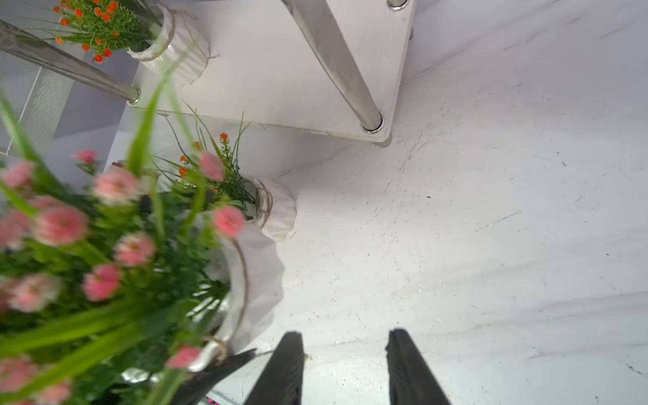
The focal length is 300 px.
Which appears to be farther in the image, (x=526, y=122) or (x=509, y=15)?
(x=509, y=15)

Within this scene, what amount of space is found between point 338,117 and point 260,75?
0.153m

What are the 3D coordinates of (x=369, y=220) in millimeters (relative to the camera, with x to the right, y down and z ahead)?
(64, 22, 414)

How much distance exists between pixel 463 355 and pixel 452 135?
0.248 m

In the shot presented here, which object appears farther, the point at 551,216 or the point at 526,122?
the point at 526,122

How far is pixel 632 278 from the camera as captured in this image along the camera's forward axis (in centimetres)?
29.3

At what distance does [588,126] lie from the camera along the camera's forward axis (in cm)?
32.4

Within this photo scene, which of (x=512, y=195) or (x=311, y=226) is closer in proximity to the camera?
(x=512, y=195)

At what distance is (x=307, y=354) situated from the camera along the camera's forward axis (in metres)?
0.422

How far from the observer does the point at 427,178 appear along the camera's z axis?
39.0cm

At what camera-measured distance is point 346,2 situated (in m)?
0.406

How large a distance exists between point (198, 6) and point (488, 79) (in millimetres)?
509

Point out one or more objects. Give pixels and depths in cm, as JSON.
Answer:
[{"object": "orange plant", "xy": [104, 18], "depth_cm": 35.2}]

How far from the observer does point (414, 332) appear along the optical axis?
1.219 ft

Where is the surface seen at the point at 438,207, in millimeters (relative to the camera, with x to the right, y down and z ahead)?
(148, 5, 380)

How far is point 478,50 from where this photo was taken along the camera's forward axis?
0.386m

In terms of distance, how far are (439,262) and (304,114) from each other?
0.825ft

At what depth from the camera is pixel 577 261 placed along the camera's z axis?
313 mm
